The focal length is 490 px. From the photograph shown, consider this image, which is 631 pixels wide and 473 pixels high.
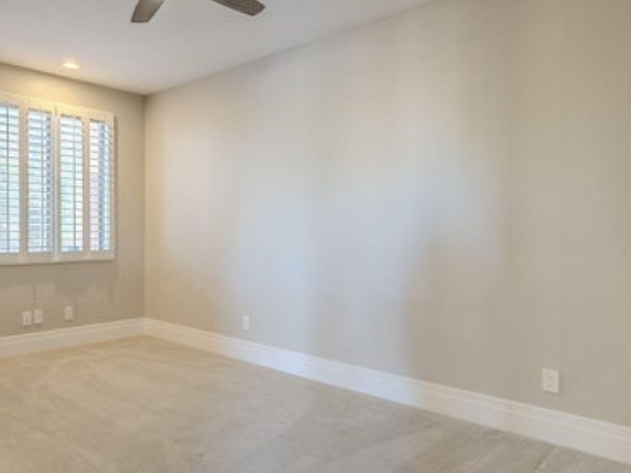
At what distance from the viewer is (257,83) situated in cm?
434

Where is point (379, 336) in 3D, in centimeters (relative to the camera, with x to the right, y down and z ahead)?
(43, 71, 362)

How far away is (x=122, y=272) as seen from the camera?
5138 millimetres

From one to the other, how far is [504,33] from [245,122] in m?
2.24

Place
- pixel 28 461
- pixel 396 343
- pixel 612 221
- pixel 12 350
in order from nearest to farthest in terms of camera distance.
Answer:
pixel 28 461 → pixel 612 221 → pixel 396 343 → pixel 12 350

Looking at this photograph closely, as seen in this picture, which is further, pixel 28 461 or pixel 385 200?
pixel 385 200

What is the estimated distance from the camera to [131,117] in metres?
5.20

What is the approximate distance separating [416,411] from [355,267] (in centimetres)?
106

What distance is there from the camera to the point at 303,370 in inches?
159

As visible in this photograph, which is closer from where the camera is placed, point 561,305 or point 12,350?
point 561,305

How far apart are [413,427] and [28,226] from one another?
3.67m

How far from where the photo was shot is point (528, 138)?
303cm

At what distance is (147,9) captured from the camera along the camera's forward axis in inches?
104

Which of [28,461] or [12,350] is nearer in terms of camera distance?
[28,461]

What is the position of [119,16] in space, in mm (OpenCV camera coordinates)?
(-1379, -1541, 3281)

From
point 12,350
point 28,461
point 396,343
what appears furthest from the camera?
point 12,350

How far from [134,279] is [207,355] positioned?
1.35 m

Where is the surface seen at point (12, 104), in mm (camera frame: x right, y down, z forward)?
(-2764, -1208, 4171)

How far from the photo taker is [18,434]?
8.73 ft

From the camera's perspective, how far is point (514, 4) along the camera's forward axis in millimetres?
3042

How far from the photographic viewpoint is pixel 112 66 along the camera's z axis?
4.29 m

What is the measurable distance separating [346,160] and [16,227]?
3027mm

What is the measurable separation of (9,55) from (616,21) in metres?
4.39
